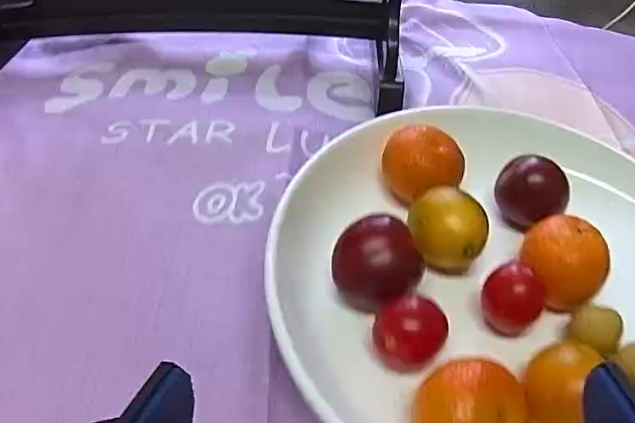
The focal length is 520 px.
If the camera rolled a full turn around its lens axis, which side of the image would the red tomato at pixel [514, 292] be on, right or left?
[1] left
[2] right
=> 2
If the camera pans steadily, which direction, left or right, keeps the orange at pixel [565, 250] in view the longest?
[1] left
[2] right
=> 2
